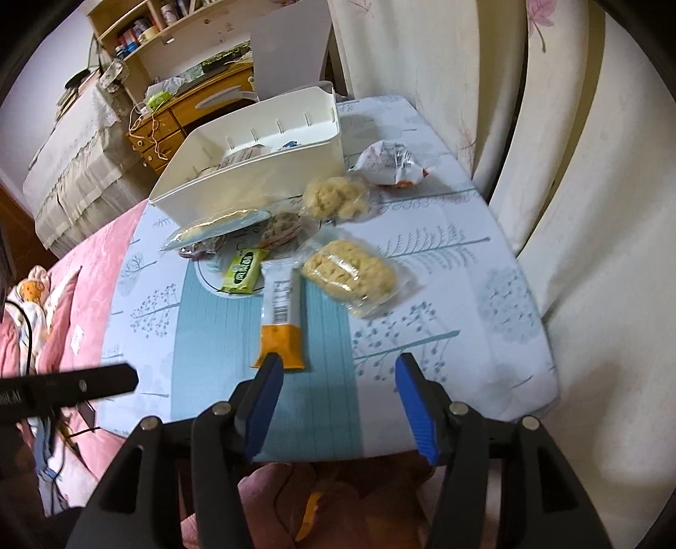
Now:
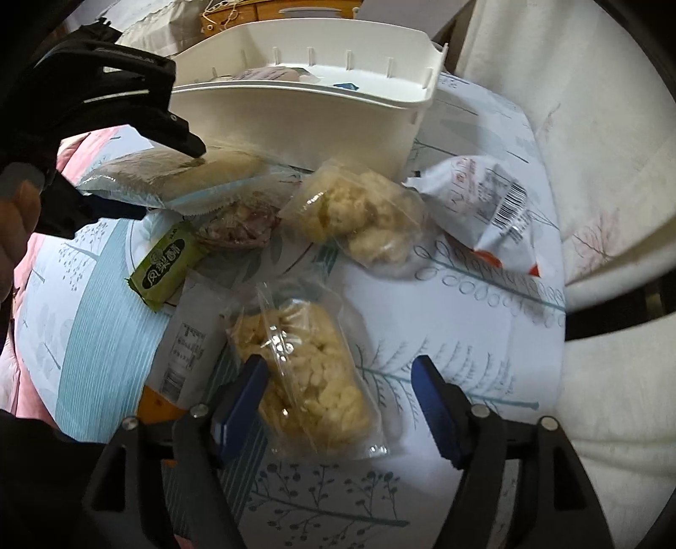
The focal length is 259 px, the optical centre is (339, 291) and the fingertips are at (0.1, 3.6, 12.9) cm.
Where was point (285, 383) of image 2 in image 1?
[343, 270]
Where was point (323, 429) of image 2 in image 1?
[370, 278]
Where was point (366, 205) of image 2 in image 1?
[337, 192]
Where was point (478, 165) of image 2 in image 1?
[376, 147]
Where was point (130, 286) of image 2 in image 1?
[224, 291]
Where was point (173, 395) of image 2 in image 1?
[283, 319]
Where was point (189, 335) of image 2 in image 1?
[280, 285]
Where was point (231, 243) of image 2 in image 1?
[283, 234]
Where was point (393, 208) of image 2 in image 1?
[350, 186]
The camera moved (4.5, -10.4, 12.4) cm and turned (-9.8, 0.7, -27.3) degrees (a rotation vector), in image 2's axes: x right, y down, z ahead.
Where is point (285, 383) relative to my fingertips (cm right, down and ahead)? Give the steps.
Match in image 1: (343, 270)
Lens distortion: small
Without the rotation = (343, 270) rotated by (9.8, -0.7, 27.3) degrees = (360, 230)
Disparity in y = 230 - 383 = -153 px
Pixels from centre = 230 - 291 = -61 px
Depth = (focal length * move down - pixels from centre * move ahead) / disparity = (259 * (-10.4) - (-61) * 12.4) / (-153) = (-2693.6 - (-756.4)) / (-153) = -1937.2 / (-153) = 12.7 cm
Right of the camera ≈ -2.8 cm
Down from the camera ≈ 4.8 cm
Offset = (right, down, depth) - fingertips = (-2.8, 4.8, 12.7) - (0.1, 3.6, 12.9) = (-2.9, 1.2, -0.2) cm
Between the fingers? maybe
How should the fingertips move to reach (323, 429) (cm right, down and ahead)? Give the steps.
Match in image 1: (370, 278)
Lens distortion: too large to triangulate
Depth ≈ 11.1 cm
Right of the camera ≈ -0.8 cm
Down from the camera ≈ 6.6 cm
Offset = (right, down, depth) - fingertips = (-0.8, 6.6, 11.1) - (0.1, 3.6, 12.9) = (-0.9, 3.0, -1.8) cm
Between the fingers? no
